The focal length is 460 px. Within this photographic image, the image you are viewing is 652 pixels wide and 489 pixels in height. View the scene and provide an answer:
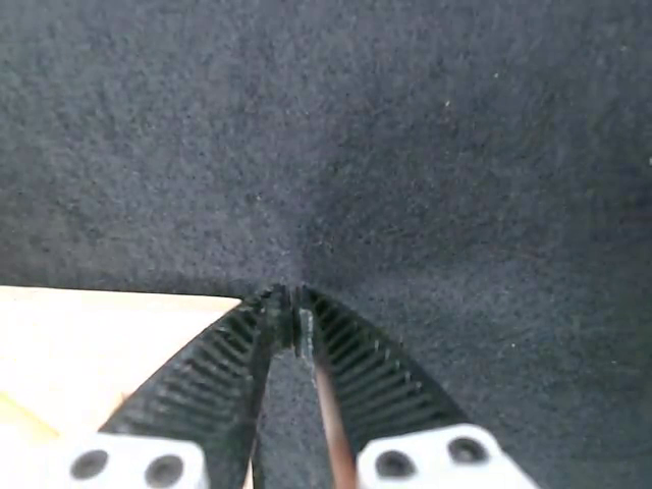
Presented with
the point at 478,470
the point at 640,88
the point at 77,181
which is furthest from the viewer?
the point at 77,181

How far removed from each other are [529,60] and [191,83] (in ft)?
0.26

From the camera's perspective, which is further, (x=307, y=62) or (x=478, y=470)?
(x=307, y=62)

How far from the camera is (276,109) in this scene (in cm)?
11.5

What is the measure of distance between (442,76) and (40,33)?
97 mm

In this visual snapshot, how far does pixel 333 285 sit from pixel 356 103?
1.99 inches

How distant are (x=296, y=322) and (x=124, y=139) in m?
0.07

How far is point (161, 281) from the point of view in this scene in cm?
13.7

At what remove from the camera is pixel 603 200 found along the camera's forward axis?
117 millimetres

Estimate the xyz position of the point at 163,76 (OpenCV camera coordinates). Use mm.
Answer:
(-38, -39, 114)

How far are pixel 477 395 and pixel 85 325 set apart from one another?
12.1cm

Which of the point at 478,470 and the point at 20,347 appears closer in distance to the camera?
the point at 478,470

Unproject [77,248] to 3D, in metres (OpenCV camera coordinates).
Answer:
(-0.070, 0.003, 0.135)

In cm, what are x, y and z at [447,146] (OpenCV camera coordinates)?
(3.2, -2.3, 11.5)

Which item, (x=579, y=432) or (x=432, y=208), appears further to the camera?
(x=579, y=432)

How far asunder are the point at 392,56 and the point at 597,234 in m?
0.07

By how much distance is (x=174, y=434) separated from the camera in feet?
0.26

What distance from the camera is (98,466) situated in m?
0.07

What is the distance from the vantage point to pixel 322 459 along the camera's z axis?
15.7cm

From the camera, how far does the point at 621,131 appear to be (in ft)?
0.36

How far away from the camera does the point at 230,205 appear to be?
0.13 metres

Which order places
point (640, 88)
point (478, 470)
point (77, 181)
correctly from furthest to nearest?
point (77, 181) → point (640, 88) → point (478, 470)

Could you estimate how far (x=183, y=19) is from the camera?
10.9cm
